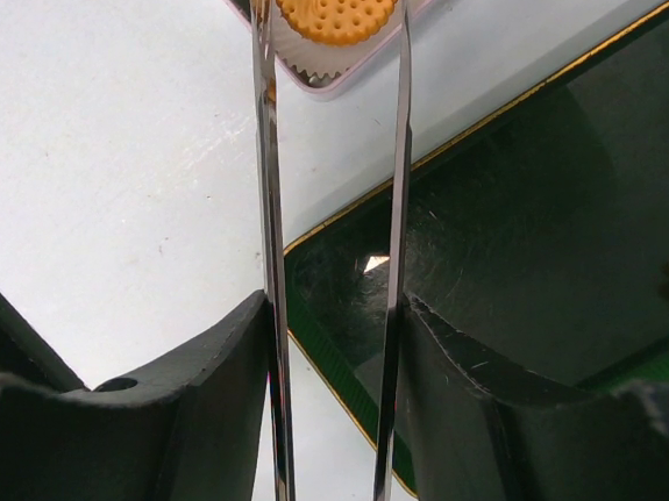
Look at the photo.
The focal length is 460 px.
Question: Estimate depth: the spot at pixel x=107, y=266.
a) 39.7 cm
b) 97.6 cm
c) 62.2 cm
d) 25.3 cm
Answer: d

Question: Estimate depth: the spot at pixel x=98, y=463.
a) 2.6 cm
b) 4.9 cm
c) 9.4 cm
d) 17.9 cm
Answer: b

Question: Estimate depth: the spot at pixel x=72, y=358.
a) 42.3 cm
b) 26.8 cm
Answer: b

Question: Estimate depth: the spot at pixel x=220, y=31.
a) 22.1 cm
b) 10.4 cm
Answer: a

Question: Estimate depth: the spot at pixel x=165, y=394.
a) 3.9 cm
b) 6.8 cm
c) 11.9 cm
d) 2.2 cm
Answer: b

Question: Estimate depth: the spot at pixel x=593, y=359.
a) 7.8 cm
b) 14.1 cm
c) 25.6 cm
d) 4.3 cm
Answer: c

